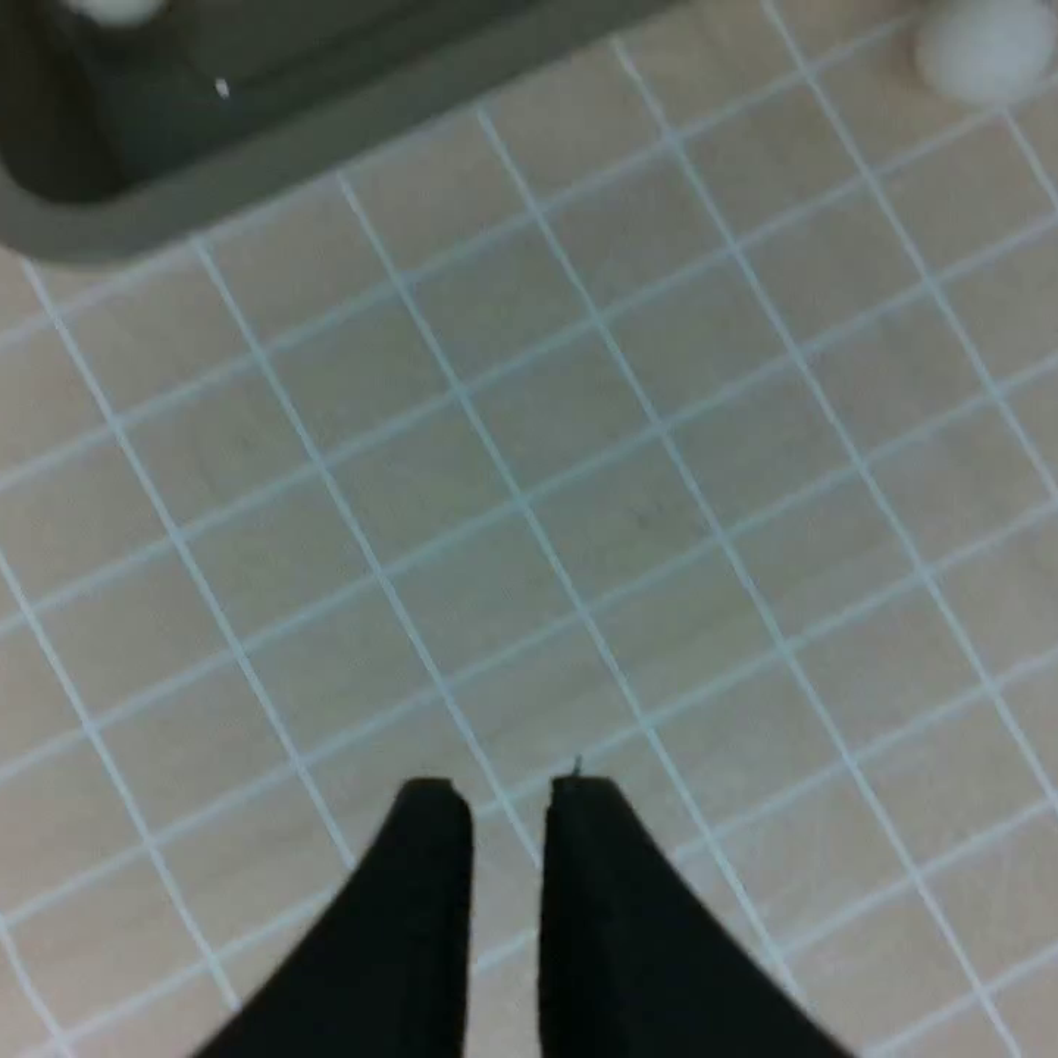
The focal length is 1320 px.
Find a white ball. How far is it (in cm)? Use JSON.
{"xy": [977, 71], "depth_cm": 39.0}
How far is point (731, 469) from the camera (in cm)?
40.3
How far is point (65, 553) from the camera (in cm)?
39.3
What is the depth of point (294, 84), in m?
0.409
